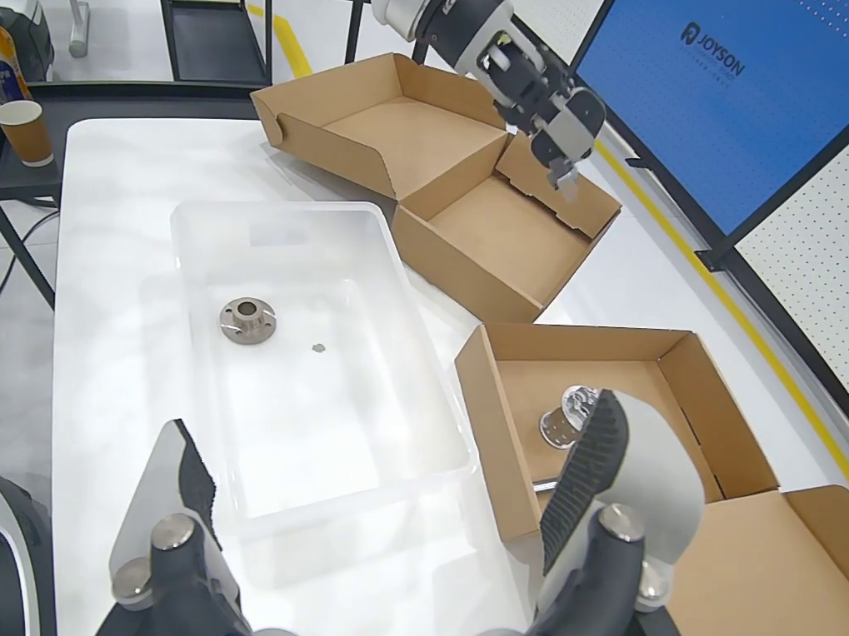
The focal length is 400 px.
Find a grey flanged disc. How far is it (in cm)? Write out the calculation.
Position in the image: (248, 324)
Edges: (247, 297), (247, 345)
Size in pixels = 345 - 297 = 48 px
True size ≈ 4.9 cm
Distance from the camera = focal length * true size / size in pixels = 400 * 4.9 / 48 = 40.8 cm
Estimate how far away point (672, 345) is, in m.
0.535
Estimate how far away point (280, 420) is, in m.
0.364
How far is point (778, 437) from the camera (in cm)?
119.7
